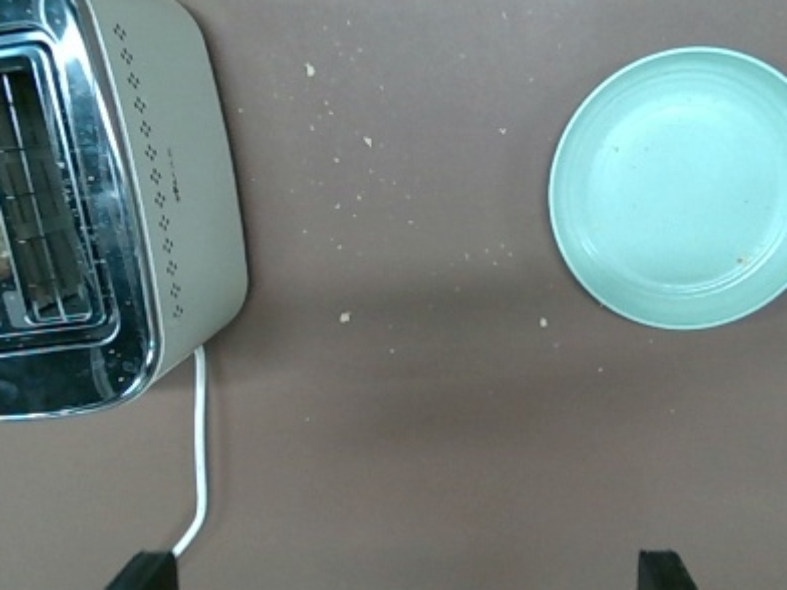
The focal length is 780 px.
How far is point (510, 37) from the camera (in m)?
0.547
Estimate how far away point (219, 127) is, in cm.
54.5
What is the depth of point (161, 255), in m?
0.430
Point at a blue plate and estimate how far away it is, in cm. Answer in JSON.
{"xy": [691, 169], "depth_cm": 55.6}
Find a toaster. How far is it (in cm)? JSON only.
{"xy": [73, 75], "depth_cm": 38.8}
